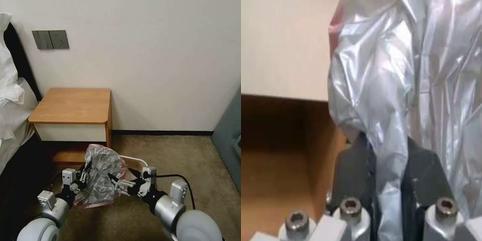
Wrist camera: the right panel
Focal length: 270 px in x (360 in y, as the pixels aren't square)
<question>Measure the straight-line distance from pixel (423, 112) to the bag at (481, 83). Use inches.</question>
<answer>Roughly 1.4 inches in a straight line.</answer>
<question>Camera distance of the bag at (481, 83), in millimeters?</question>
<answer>142 millimeters, roughly.</answer>
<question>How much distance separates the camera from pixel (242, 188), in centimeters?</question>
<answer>Somewhere near 50.3 centimeters.</answer>
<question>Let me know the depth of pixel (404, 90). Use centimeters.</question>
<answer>I'd estimate 11.8 centimeters.</answer>
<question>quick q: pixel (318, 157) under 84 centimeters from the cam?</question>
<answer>Yes</answer>
